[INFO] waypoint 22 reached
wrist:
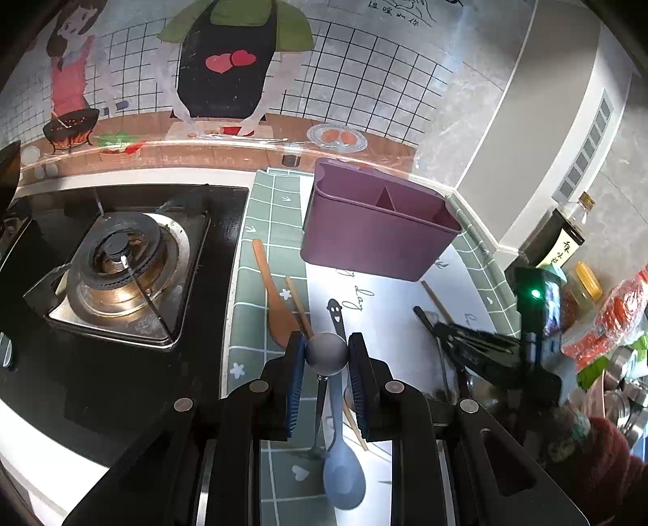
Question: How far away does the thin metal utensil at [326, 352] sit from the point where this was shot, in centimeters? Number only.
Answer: 11.4

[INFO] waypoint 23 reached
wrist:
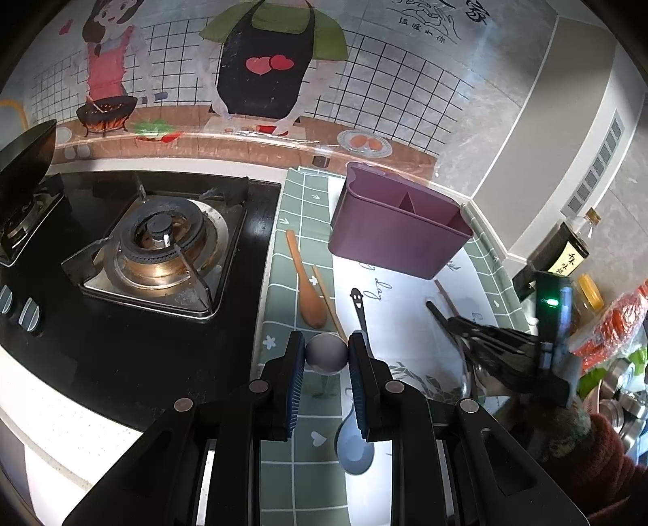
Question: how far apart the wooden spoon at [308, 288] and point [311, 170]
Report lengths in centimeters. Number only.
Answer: 29.7

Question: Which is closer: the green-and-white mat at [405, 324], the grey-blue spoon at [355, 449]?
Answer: grey-blue spoon

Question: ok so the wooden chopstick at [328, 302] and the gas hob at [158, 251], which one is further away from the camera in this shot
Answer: wooden chopstick

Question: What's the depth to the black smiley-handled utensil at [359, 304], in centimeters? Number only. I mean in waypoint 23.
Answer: 30.9

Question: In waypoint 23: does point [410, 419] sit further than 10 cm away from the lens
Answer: no

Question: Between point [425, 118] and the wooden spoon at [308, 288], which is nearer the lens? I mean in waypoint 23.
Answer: wooden spoon at [308, 288]

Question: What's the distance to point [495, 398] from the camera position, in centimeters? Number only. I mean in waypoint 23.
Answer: 25.9

